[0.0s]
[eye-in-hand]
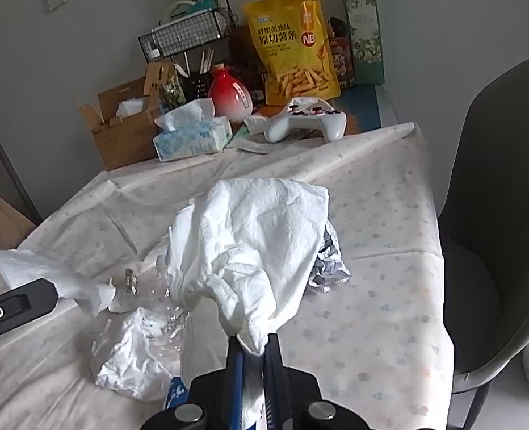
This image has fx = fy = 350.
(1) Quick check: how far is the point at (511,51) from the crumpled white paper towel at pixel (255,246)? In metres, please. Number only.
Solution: 1.086
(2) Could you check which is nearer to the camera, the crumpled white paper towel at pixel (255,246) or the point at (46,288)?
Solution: crumpled white paper towel at pixel (255,246)
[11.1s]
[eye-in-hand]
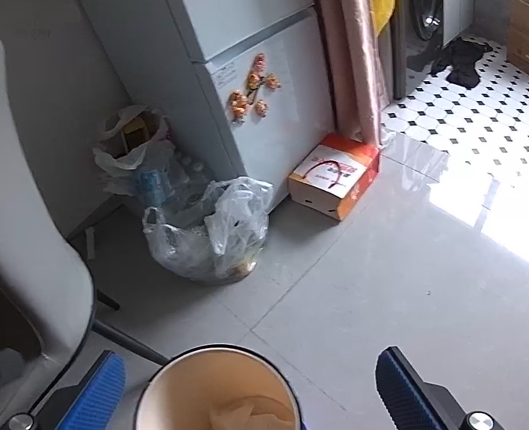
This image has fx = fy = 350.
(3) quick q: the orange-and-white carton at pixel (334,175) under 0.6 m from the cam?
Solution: Nope.
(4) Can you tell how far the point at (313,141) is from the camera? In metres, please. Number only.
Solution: 1.165
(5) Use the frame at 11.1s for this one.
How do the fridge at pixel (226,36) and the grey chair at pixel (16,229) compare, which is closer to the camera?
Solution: grey chair
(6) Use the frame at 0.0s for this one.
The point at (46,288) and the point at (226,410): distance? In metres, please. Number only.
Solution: 0.140
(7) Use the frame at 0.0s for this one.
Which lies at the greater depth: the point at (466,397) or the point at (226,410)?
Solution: point at (466,397)
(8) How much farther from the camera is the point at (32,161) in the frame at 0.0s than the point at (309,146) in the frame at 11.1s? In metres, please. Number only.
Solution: 0.380
